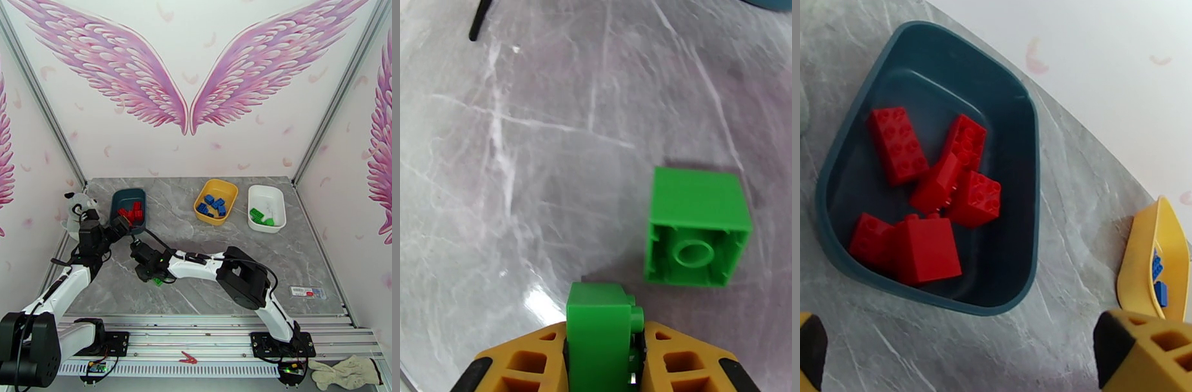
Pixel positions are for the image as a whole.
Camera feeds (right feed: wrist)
The dark teal tray at <1024, 114> lies roughly two hundred sixty-six millimetres from the fingertips.
